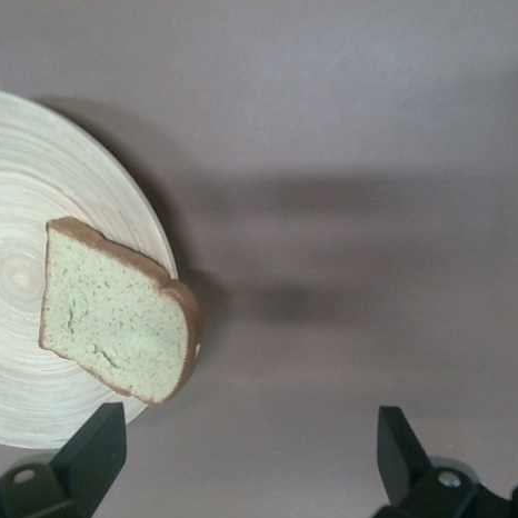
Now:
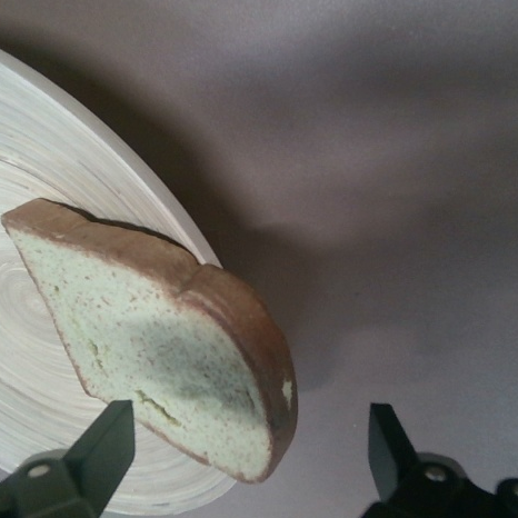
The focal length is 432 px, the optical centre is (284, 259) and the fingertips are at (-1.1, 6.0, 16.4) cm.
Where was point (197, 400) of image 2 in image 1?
[142, 349]
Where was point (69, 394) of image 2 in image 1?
[10, 349]
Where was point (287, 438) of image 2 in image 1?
[190, 375]
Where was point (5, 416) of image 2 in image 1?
out of view
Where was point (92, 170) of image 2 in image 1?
[123, 214]
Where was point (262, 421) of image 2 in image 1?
[182, 361]
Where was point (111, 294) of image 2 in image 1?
[115, 281]
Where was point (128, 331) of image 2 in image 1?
[114, 304]
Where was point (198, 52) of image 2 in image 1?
[182, 163]
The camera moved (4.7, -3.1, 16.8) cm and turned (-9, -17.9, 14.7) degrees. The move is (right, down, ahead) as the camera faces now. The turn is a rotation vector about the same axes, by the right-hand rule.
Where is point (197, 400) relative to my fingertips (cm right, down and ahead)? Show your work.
Same point in image 1: (142, 349)
Lens distortion: small
Without the rotation = (142, 349) rotated by (9, 17.9, -14.7) degrees = (299, 292)
Disparity in y = 292 - 400 = -108 px
Pixels from centre = 292 - 259 = 33 px
Depth = (focal length * move down - pixels from centre * move ahead) / disparity = (432 * (-3.1) - 33 * 16.8) / (-108) = (-1339.2 - 554.4) / (-108) = -1893.6 / (-108) = 17.5 cm
Right of the camera = (x - centre x) * depth / focal length = (197 - 284) * 17.5 / 432 = -3.5 cm
Down from the camera = (y - centre y) * depth / focal length = (400 - 259) * 17.5 / 432 = 5.7 cm
From the fingertips = (right, down, depth) - fingertips = (-3.5, 5.7, 17.5) - (-1.1, 6.0, 16.4) = (-2.4, -0.3, 1.1) cm
If I closed now, would that point be between the fingertips? maybe
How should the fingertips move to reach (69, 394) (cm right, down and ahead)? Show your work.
Same point in image 1: (10, 349)
Lens distortion: small
Without the rotation = (10, 349) rotated by (9, 17.9, -14.7) degrees = (194, 314)
Disparity in x = 194 - 69 = 125 px
Pixels from centre = 194 - 284 = -90 px
Depth = (focal length * move right - pixels from centre * move ahead) / disparity = (432 * 4.7 - (-90) * 16.8) / 125 = (2030.4 - (-1512)) / 125 = 3542.4 / 125 = 28.3 cm
Right of the camera = (x - centre x) * depth / focal length = (69 - 284) * 28.3 / 432 = -14.1 cm
Down from the camera = (y - centre y) * depth / focal length = (394 - 259) * 28.3 / 432 = 8.8 cm
From the fingertips = (right, down, depth) - fingertips = (-14.1, 8.8, 28.3) - (-1.1, 6.0, 16.4) = (-13.0, 2.8, 11.9) cm
If I closed now, would that point be between the fingertips? no
